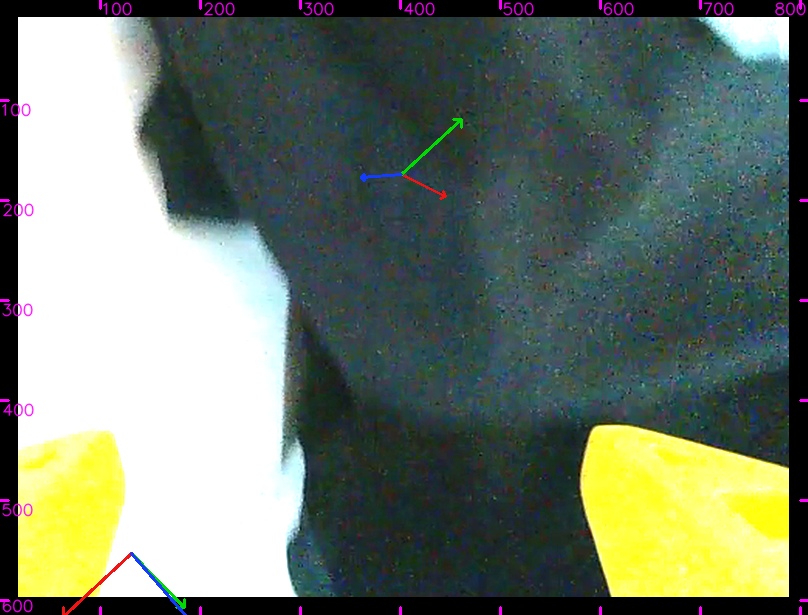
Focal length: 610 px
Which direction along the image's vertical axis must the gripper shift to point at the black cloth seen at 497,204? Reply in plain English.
Head up to aim at the black cloth seen at 497,204.
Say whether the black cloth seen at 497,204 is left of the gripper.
no
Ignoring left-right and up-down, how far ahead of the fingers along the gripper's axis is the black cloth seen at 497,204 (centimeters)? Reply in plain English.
Approx. 3.6 cm.
